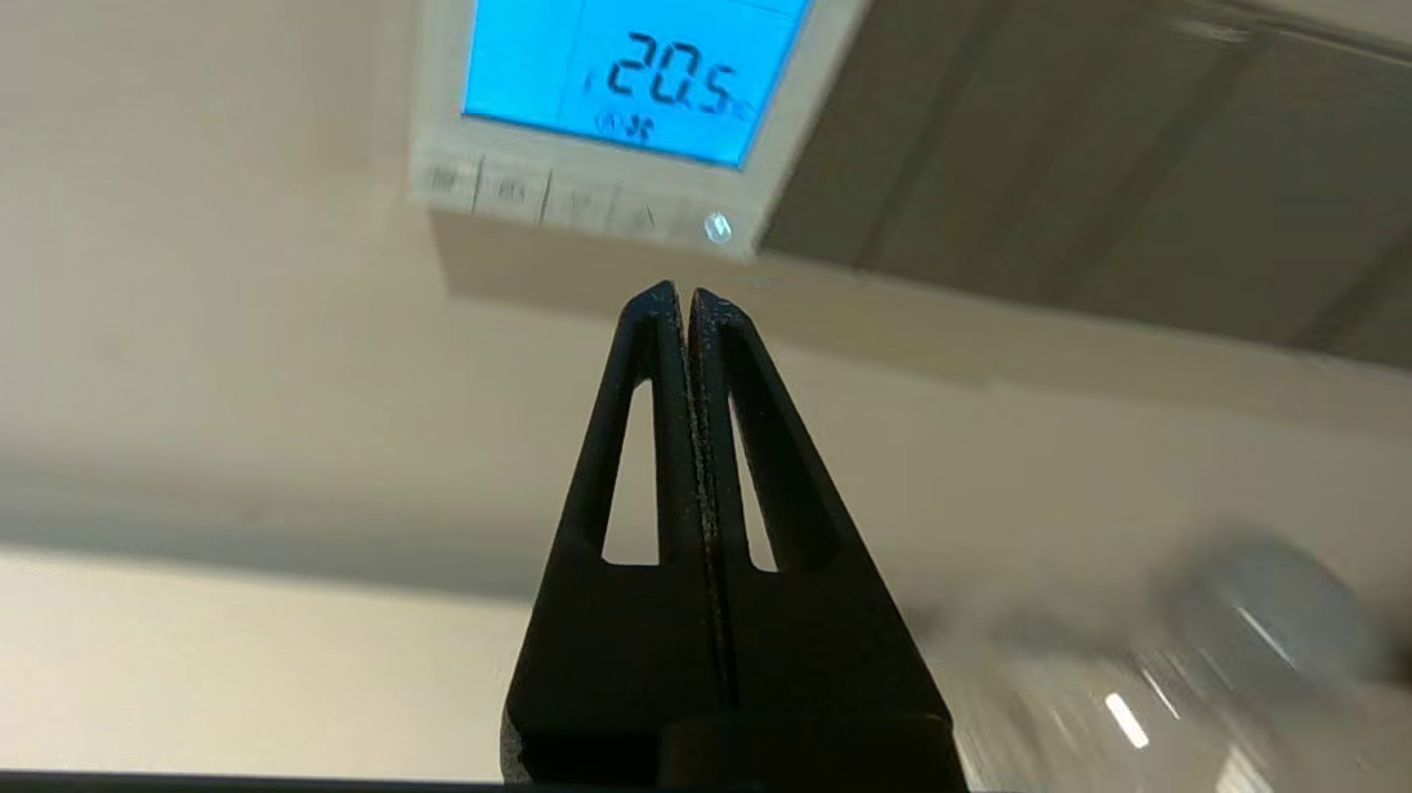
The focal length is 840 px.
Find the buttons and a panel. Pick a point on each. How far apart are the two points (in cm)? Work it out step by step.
Buttons: pixel (563, 195), depth ≈ 19.5 cm
Panel: pixel (626, 46), depth ≈ 17.1 cm
Difference across the image ≈ 3.0 cm
Depth difference = 19.5 - 17.1 = 2.4 cm
Straight-line distance = sqrt(difference across the image^2 + depth difference^2) = sqrt(3.0^2 + 2.4^2) = 3.8 cm
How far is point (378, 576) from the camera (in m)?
0.338
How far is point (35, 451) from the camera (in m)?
0.287
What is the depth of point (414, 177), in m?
0.191
